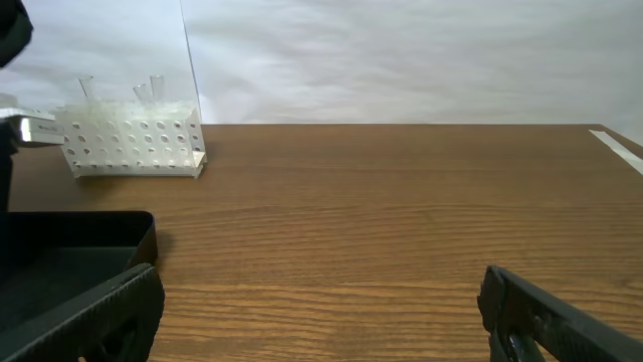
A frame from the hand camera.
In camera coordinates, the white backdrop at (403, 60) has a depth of 56.8 cm.
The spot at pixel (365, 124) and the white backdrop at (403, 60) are 13.0 cm apart.
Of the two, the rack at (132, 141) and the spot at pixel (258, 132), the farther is the spot at pixel (258, 132).
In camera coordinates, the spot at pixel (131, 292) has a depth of 8.5 cm.
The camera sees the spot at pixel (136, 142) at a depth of 44.5 cm.
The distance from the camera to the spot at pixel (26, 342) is 5.9 cm.
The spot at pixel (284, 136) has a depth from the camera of 58.6 cm.
